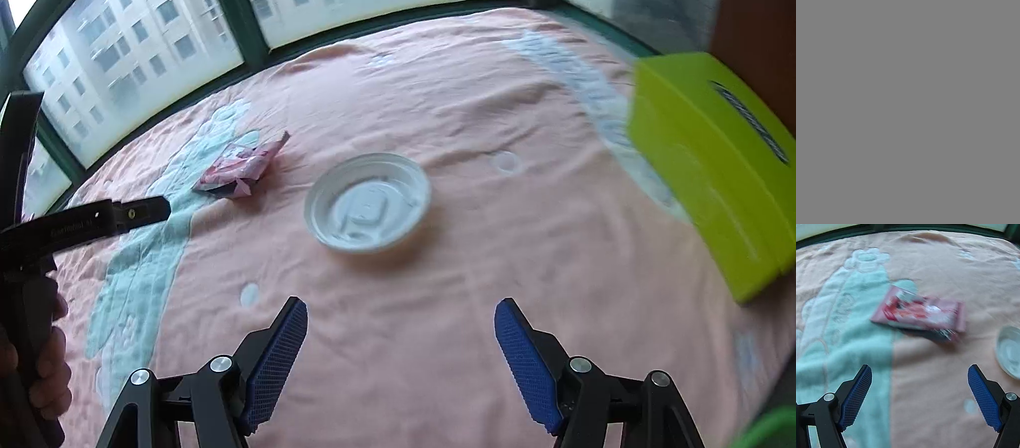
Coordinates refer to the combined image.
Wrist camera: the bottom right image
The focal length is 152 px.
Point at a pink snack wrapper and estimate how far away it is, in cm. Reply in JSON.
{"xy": [919, 311], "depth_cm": 22.1}
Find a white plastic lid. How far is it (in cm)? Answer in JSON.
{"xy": [1016, 353], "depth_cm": 22.3}
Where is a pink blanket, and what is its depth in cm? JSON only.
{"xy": [943, 271], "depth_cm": 30.4}
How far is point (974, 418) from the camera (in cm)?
16.4
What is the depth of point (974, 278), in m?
0.309
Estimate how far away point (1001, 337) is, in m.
0.235
